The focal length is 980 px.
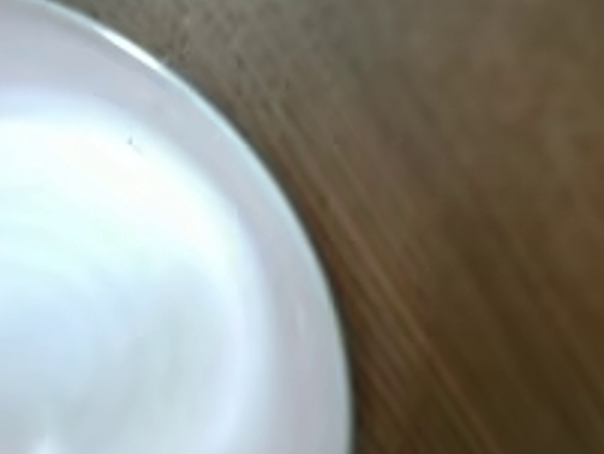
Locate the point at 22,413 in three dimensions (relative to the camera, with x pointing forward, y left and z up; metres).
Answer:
(0.189, 0.052, -0.035)

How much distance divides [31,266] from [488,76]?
0.299 ft

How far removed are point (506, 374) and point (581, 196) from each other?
37mm

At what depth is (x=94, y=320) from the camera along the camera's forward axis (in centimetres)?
18.7

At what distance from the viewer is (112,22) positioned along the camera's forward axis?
184 mm

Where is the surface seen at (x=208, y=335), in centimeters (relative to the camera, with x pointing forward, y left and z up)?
(18.6, 1.7, -2.1)

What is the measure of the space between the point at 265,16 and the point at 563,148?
60 mm

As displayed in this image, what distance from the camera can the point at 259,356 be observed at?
7.35 inches

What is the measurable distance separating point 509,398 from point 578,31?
0.071 m

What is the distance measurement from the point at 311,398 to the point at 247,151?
4.8 centimetres

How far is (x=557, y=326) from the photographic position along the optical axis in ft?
0.605

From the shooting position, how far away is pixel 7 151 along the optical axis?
185 mm

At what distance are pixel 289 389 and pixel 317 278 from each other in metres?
0.022

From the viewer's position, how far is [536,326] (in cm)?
18.5

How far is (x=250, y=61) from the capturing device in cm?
18.4

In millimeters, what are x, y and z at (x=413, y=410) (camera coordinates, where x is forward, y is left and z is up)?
(187, -22, -36)

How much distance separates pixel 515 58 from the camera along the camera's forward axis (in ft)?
0.594

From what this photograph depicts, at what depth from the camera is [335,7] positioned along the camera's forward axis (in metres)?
0.182
